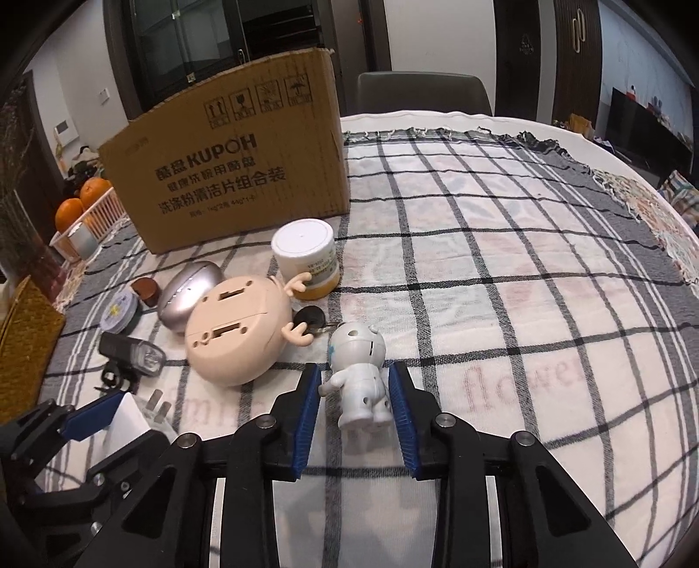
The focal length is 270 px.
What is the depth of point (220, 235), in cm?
24.0
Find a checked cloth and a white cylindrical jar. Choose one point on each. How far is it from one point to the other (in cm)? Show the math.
Checked cloth: at (525, 300), depth: about 15.8 cm
White cylindrical jar: at (304, 245), depth: about 15.5 cm
Gap across the image: about 15.0 cm
Depth gap = 15.8 - 15.5 = 0.3 cm
Total distance = sqrt(gap across the image^2 + depth gap^2) = sqrt(15.0^2 + 0.3^2) = 15.0 cm
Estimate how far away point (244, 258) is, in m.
0.219
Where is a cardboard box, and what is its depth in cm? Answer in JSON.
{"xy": [243, 150], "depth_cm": 17.5}
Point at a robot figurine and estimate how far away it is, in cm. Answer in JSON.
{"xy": [358, 348], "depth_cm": 11.5}
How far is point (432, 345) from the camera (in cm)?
14.8
